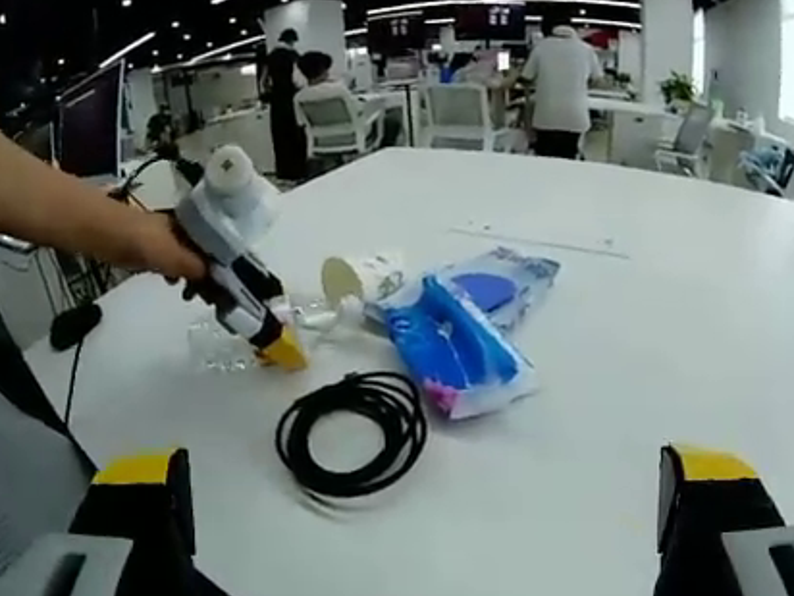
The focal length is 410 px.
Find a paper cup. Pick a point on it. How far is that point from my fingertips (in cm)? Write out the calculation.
Where the fingertips would meet: at (456, 443), depth ≈ 12.8 cm
Paper cup: at (372, 276), depth ≈ 42.7 cm
Ahead = object depth − fingertip depth = 42.7 − 12.8 = 29.9 cm
Right of the fingertips ≈ -6.3 cm
Down from the fingertips ≈ -5.6 cm
Total distance = √(ahead² + right² + down²) = √(29.9² + (-6.3)² + (-5.6)²) = 31.1 cm
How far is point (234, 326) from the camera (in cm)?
30.8
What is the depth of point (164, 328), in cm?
43.9
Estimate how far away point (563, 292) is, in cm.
47.3
